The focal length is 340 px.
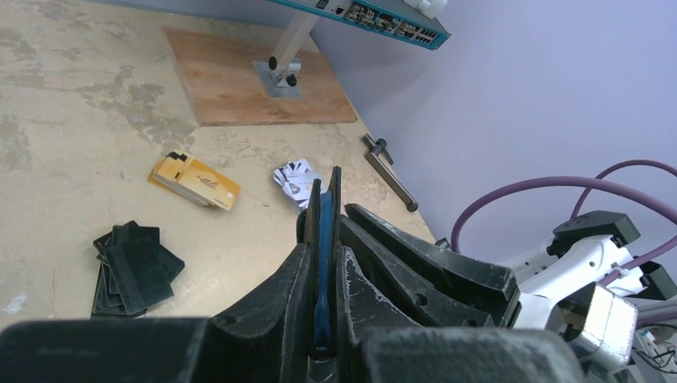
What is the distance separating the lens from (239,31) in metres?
0.79

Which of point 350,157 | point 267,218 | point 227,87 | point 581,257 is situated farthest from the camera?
point 350,157

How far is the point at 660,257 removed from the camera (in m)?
0.65

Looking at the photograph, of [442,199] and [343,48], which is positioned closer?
[442,199]

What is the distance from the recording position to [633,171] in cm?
64.6

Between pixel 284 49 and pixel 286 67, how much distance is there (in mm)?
42

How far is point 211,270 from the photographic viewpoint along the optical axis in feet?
1.66

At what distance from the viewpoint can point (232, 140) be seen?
0.64m

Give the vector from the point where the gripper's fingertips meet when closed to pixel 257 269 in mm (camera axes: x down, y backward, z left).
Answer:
(97, -407, 132)

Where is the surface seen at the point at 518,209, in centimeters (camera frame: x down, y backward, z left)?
(3.5, -79.8, -40.8)

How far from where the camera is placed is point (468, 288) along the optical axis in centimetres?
22.5

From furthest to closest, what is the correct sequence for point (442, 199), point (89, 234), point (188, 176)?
point (442, 199) > point (188, 176) > point (89, 234)

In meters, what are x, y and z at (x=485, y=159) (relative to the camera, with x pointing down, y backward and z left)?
(-0.084, -0.811, -0.337)

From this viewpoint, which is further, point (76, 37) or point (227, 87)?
point (227, 87)

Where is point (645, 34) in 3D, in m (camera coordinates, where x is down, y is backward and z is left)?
(-0.278, -0.591, -0.524)

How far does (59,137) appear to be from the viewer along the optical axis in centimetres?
45.7

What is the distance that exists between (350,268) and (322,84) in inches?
33.65

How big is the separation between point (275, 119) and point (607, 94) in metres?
0.65

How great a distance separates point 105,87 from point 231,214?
276 mm

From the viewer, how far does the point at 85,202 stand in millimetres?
443

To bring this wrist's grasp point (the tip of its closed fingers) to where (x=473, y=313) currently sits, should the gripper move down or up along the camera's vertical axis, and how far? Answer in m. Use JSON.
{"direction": "down", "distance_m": 0.047}

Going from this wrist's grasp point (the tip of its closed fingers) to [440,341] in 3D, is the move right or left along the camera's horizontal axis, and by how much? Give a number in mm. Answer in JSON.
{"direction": "right", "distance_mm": 17}

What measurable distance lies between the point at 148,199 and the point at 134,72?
0.24m

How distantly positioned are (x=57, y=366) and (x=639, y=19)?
0.84m

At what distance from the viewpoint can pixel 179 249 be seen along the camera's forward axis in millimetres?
491

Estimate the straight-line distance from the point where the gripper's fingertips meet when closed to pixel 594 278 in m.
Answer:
0.34

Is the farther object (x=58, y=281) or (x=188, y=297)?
(x=188, y=297)
